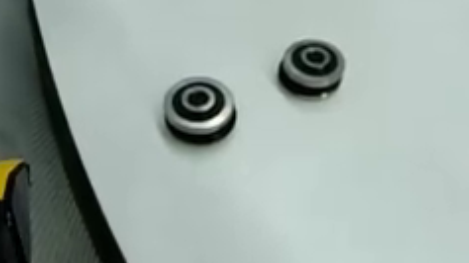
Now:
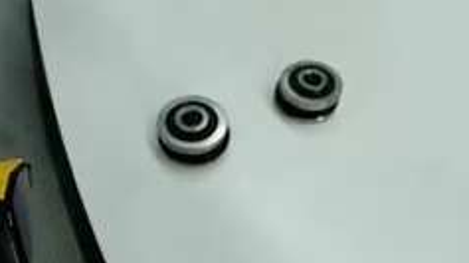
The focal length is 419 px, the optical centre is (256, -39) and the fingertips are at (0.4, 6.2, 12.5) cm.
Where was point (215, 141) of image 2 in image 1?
[222, 122]
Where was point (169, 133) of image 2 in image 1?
[175, 113]
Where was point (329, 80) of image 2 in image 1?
[332, 57]
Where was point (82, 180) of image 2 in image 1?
[89, 163]
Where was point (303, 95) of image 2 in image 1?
[307, 73]
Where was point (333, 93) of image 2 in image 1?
[336, 71]
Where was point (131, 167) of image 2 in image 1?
[138, 147]
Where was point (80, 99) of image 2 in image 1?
[84, 85]
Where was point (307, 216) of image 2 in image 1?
[315, 193]
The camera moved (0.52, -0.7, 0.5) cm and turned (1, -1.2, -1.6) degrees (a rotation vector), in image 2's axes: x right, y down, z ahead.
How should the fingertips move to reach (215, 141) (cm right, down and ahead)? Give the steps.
In image 1: (222, 122)
Lens distortion: too large to triangulate
Depth by eye ≈ 21.9 cm
Right of the camera ≈ -2.3 cm
Down from the camera ≈ 10.1 cm
Offset = (right, down, depth) - fingertips = (-2.3, 10.1, 21.9) - (0.4, 6.2, 12.5) = (-2.7, 3.9, 9.4) cm
Between the fingers? no
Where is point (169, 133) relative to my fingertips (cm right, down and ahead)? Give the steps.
In image 1: (175, 113)
Lens distortion: too large to triangulate
Depth by eye ≈ 22.0 cm
Right of the camera ≈ -4.9 cm
Down from the camera ≈ 9.8 cm
Offset = (right, down, depth) - fingertips = (-4.9, 9.8, 22.0) - (0.4, 6.2, 12.5) = (-5.3, 3.6, 9.5) cm
Between the fingers? no
